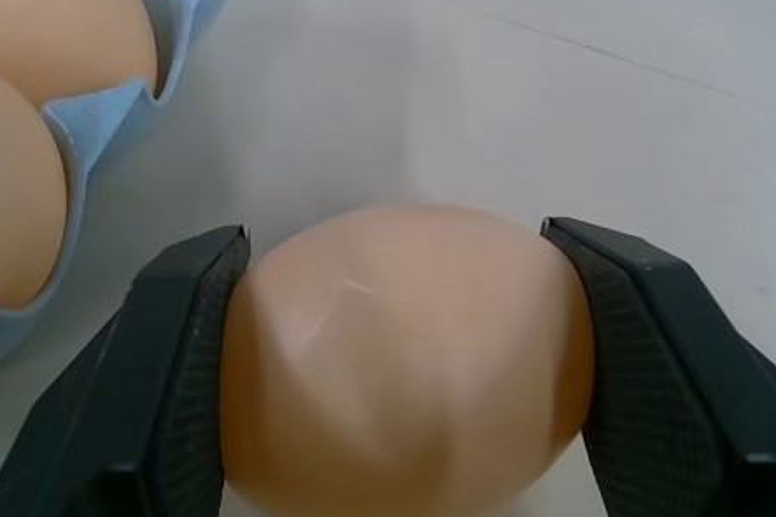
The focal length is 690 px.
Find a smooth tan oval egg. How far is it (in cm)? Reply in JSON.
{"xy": [409, 365], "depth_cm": 7.3}
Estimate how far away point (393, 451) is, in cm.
7.2
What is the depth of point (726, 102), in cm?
19.1
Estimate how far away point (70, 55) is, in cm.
11.5
